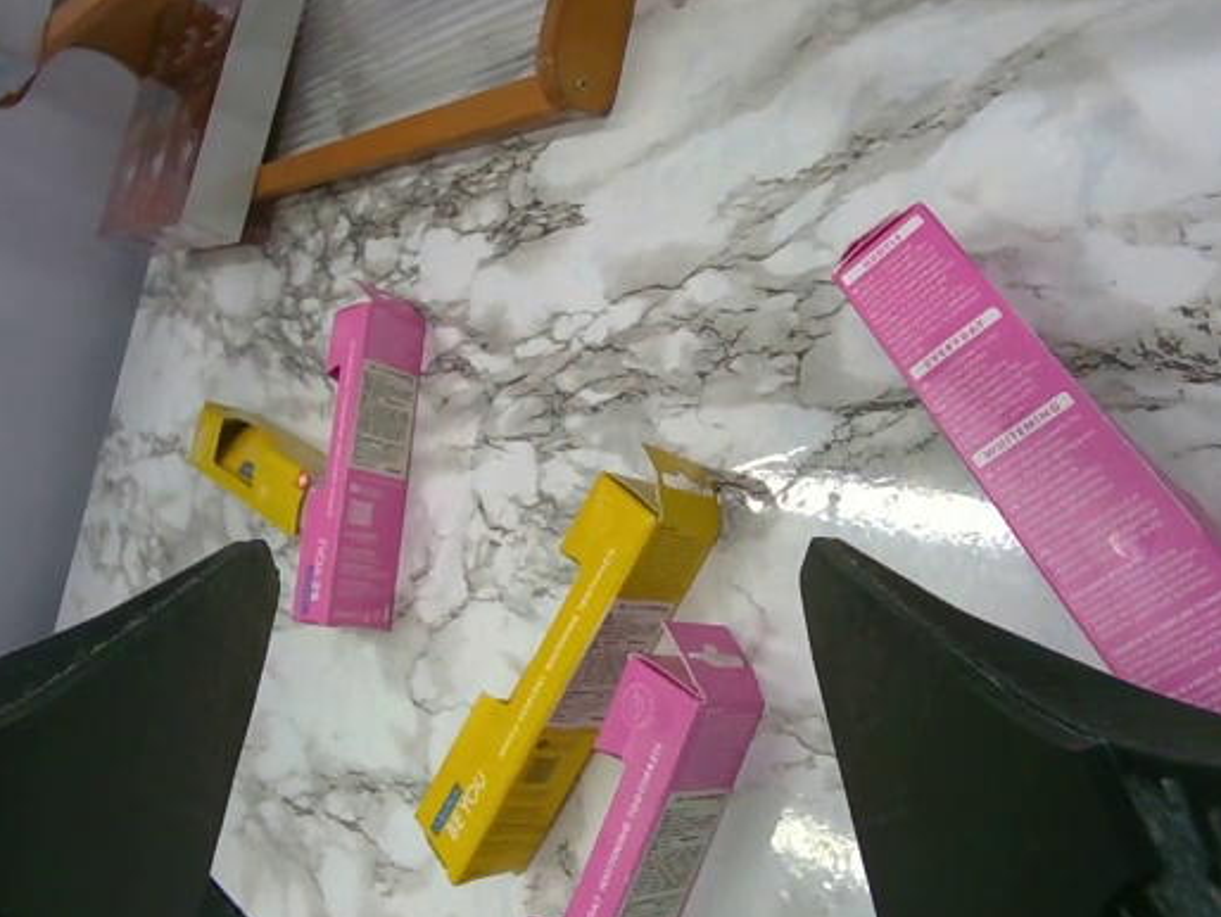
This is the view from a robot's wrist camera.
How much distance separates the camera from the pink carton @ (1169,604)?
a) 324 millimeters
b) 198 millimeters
b)
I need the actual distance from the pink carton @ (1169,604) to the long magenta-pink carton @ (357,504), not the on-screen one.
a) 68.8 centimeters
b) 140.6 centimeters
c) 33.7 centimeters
c)
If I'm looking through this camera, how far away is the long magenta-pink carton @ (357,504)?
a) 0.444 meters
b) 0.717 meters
a)
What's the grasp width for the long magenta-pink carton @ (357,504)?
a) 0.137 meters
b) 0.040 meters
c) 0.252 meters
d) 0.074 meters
b)
